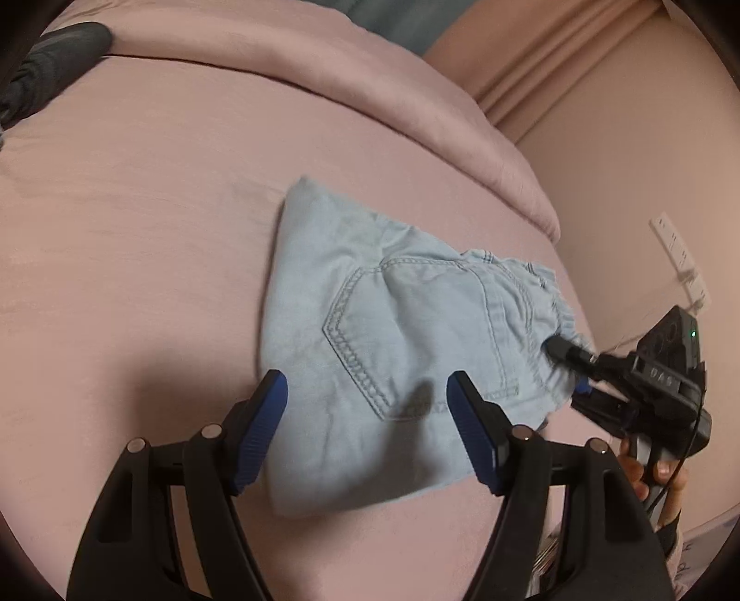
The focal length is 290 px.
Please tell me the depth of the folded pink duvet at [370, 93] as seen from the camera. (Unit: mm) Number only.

399

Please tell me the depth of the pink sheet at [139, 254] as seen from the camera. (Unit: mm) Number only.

142

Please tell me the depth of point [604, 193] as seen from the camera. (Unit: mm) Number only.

931

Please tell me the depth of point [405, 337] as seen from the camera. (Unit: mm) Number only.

165

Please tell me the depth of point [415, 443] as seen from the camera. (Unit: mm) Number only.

138

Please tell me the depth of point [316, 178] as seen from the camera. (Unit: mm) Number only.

273

